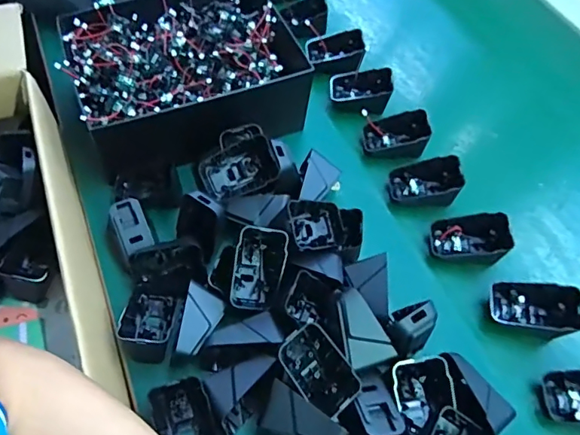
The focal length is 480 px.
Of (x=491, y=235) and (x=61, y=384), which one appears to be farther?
(x=491, y=235)

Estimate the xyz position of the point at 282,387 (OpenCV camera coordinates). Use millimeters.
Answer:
(-6, 131, 361)

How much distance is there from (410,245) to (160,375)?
282 mm

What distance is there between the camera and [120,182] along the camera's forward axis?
0.491 m

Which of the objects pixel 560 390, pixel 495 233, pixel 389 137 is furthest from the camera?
pixel 389 137

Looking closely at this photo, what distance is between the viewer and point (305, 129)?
0.577 meters

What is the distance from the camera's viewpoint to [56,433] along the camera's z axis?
229mm

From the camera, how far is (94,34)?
1.691 feet

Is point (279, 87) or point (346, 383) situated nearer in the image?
point (346, 383)

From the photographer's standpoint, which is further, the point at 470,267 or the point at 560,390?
the point at 470,267

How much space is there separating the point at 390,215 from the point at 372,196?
3.0cm

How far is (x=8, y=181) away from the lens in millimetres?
419

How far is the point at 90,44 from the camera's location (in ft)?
1.668

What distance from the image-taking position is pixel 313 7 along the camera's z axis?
65.7 centimetres

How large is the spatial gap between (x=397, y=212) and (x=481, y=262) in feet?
0.316

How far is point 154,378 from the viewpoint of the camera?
0.397 m

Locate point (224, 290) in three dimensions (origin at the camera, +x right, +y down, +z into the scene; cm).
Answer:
(-5.9, 6.4, 41.3)

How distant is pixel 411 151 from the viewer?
0.564m

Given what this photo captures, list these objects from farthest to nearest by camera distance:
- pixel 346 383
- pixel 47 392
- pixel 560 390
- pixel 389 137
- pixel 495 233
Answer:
pixel 389 137 > pixel 495 233 > pixel 560 390 > pixel 346 383 > pixel 47 392

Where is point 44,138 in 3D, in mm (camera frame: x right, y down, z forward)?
(-233, -75, 428)

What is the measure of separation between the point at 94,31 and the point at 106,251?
0.253 metres

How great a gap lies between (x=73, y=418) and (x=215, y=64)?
39.8 centimetres
